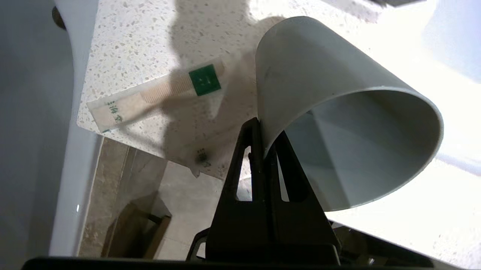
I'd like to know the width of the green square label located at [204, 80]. 2.8 centimeters wide.
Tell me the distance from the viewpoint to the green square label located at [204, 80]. Close to 26.8 centimeters.
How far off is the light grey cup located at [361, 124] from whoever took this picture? About 15.0 centimeters.
